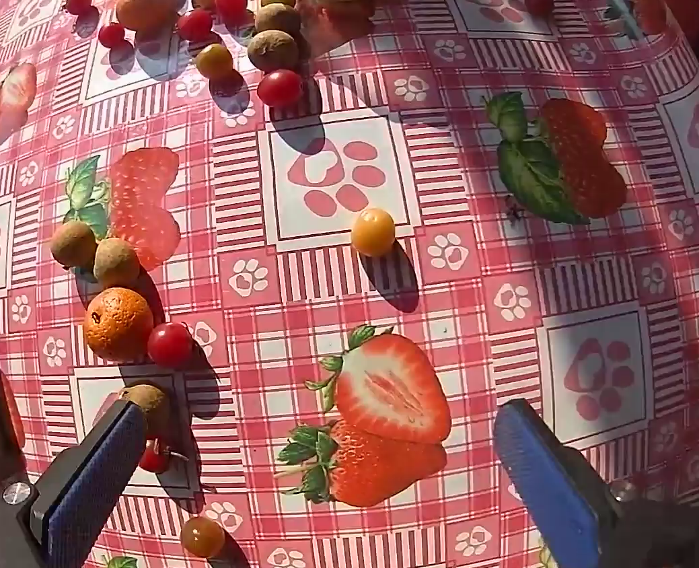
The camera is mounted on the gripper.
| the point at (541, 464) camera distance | 0.080 m |
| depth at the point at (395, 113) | 0.211 m |
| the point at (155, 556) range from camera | 0.181 m |
